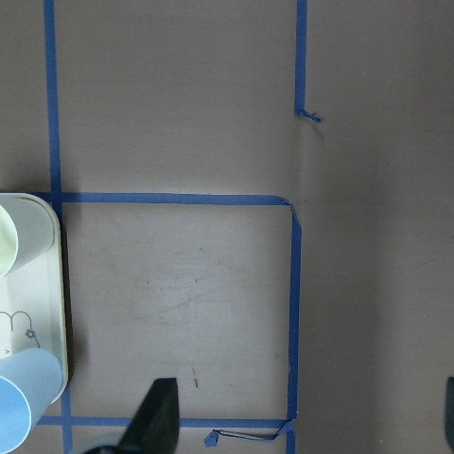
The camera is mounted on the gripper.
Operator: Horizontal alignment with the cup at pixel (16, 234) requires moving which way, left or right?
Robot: Left
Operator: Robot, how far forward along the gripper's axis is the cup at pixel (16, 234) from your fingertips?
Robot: 7.9 inches
